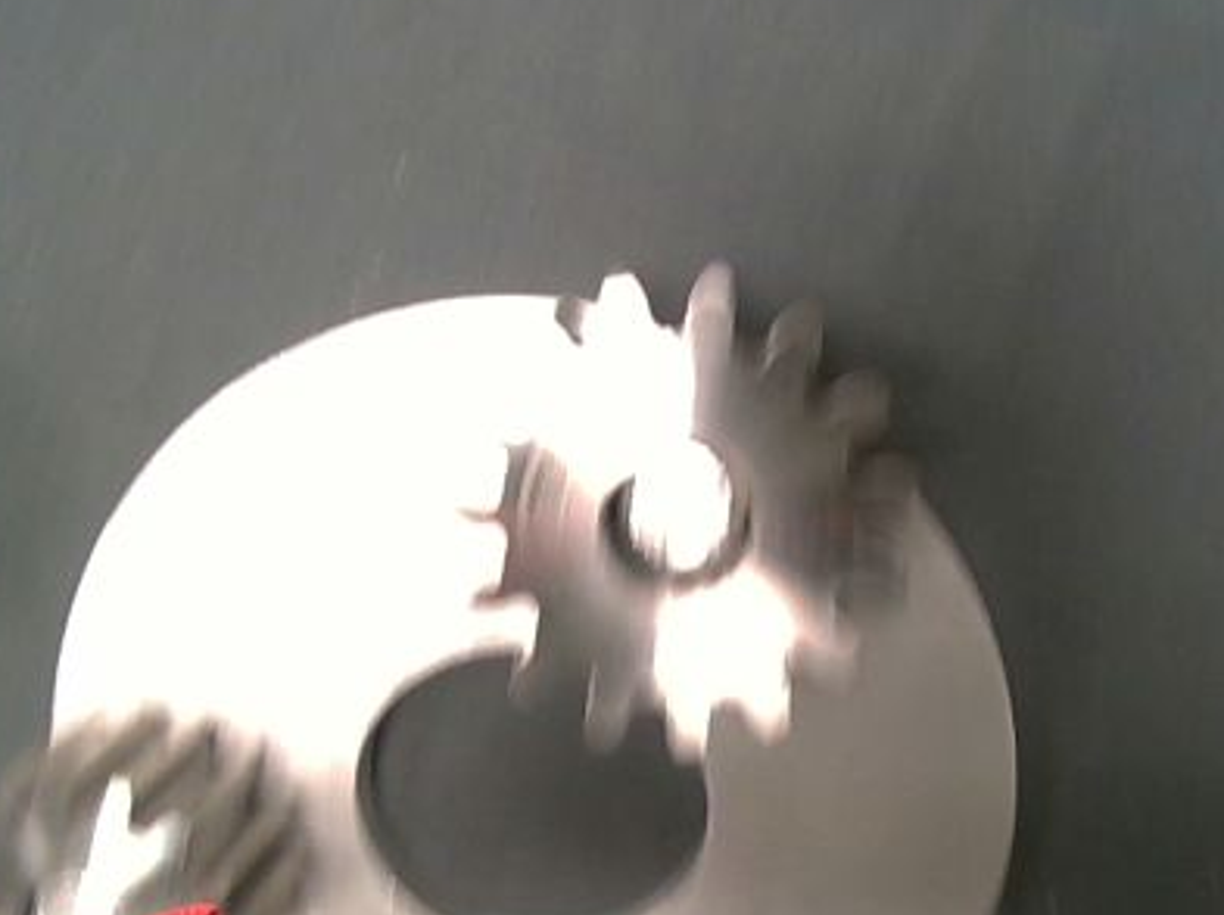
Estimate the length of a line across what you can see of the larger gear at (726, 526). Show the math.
True span ≈ 4.3 cm
Edge pixels: (511, 454), (892, 583)
Span in the image = √((892 − 511)² + (583 − 454)²) = 402 px
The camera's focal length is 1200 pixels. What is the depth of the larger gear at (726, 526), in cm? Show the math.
Distance from the camera = focal length × true span / span in the image = 1200 × 4.3 / 402 = 12.8 cm
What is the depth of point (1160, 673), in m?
0.177
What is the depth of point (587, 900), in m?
0.183
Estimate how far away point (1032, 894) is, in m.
0.187
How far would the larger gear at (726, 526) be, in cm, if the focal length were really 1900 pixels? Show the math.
Distance from the camera = focal length × true span / span in the image = 1900 × 4.3 / 402 = 20.3 cm
